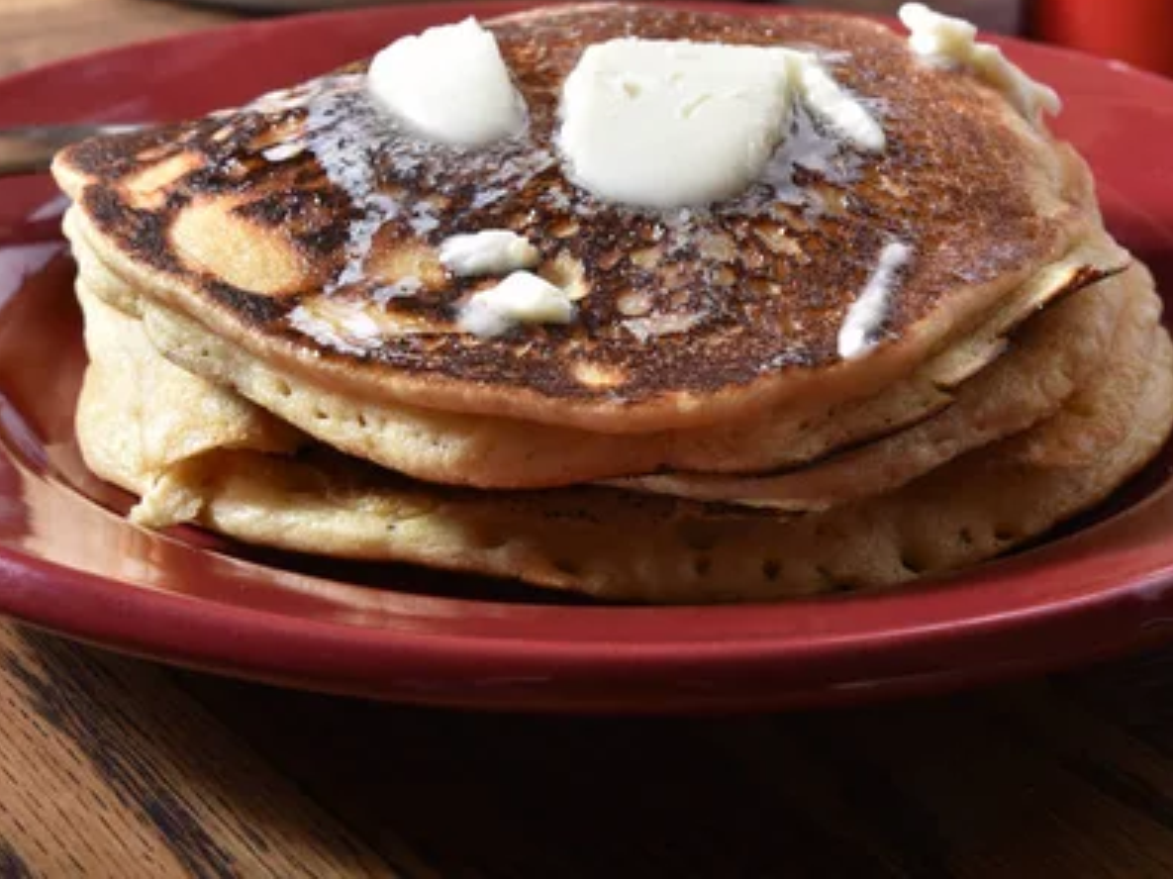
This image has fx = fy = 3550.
Is the pat of butter at (693, 117) in excess of 970 millimeters from the lens?
Answer: No
How far off is the pancake at (613, 518) from whoever took this picture?
Answer: 412 millimeters
Find the distance between pixel (399, 301) and the camera.
Answer: 422 millimeters
i need the depth for the stack of pancakes
Answer: 413 millimeters
i need the depth for pixel (473, 562)
Answer: 411 millimeters
Has pixel (642, 149) got more than 990 millimeters of space between it and the camera?
Answer: No
